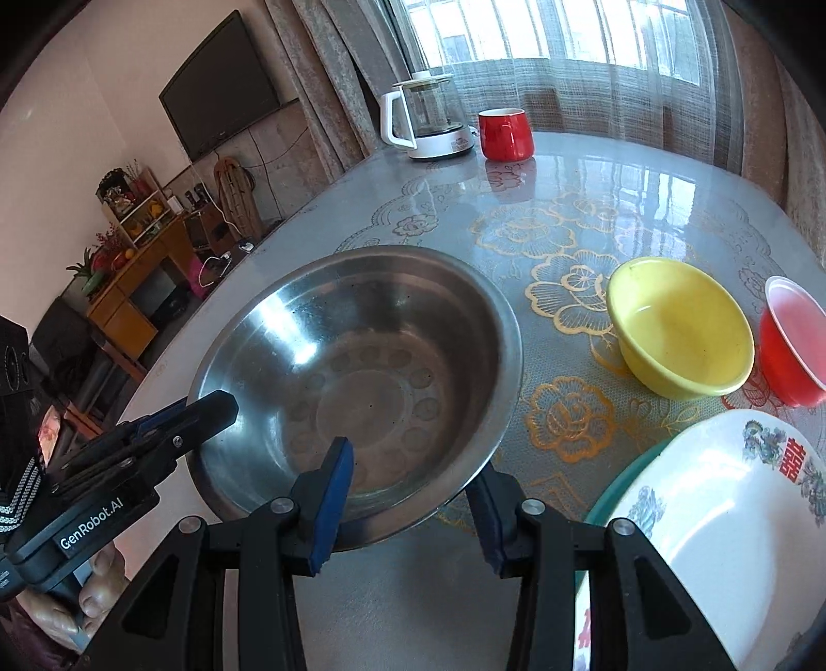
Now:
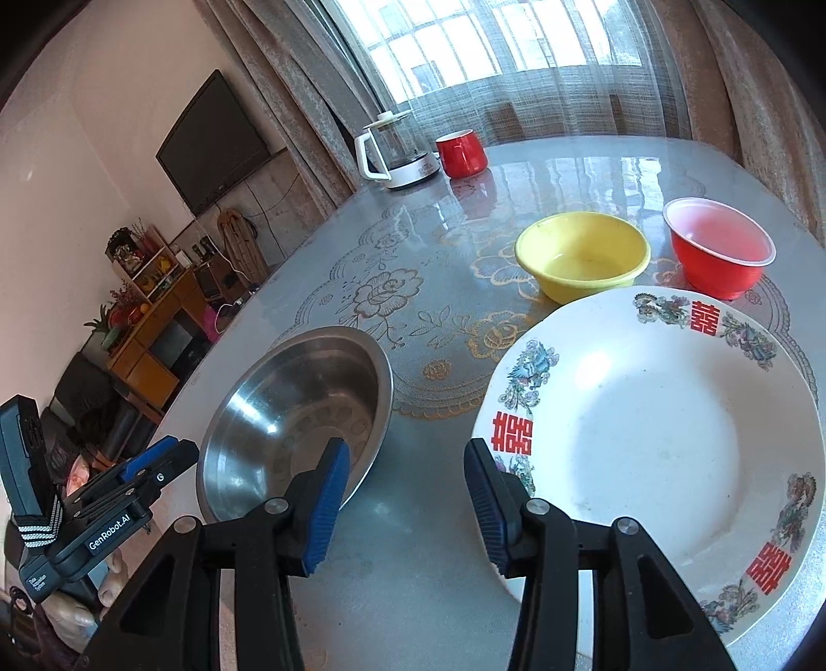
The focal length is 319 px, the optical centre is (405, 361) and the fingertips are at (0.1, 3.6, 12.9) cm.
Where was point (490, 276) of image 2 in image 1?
[553, 316]
